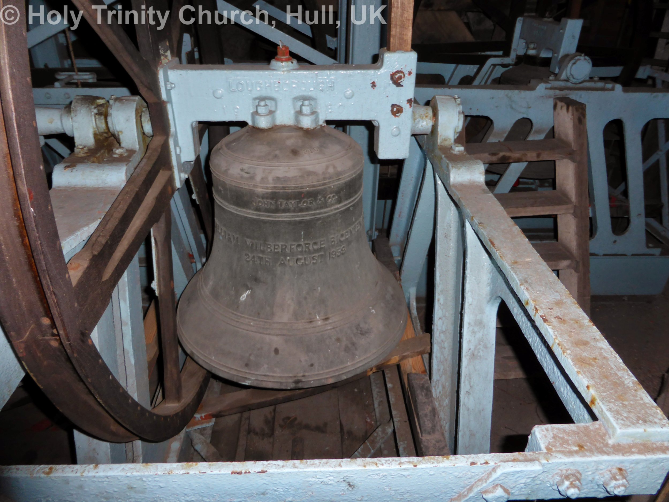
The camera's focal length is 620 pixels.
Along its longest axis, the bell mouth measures 0.60 m.
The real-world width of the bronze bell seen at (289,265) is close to 0.71 m.
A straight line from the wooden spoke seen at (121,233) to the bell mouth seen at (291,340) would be 0.52 m long.
